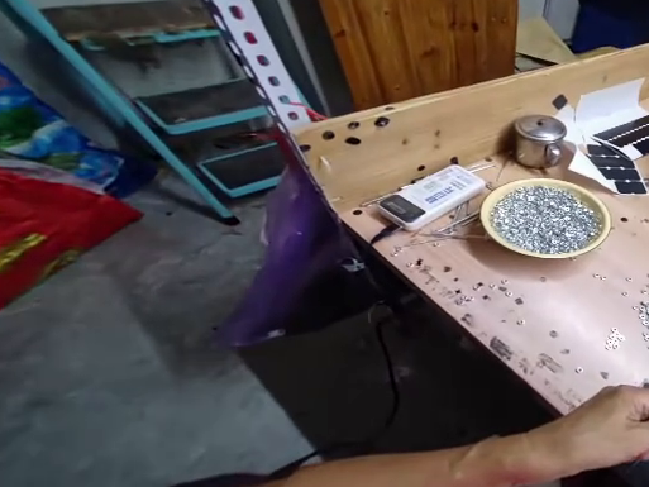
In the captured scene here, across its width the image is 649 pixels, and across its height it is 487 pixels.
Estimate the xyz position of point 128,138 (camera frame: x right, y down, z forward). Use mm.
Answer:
(-560, -466, 1862)

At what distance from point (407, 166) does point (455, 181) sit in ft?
0.23

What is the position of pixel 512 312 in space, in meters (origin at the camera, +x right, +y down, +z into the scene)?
(0.195, 0.114, 0.468)

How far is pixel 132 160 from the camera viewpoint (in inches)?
73.22

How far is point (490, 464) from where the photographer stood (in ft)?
0.88

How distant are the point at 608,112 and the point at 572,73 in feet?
0.60

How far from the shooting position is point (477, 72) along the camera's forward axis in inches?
55.43

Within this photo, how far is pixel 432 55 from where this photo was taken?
1.32 metres

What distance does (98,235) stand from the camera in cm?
166.6

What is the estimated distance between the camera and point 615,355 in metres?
0.39

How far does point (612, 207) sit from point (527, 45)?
1.49 meters

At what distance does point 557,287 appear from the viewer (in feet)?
1.54

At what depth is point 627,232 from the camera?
489mm

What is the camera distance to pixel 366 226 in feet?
1.99

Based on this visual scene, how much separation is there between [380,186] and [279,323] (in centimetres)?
48.0

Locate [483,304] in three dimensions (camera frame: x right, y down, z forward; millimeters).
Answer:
(166, 102, 486)

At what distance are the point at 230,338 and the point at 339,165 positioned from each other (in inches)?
22.96

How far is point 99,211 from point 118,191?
25.9cm
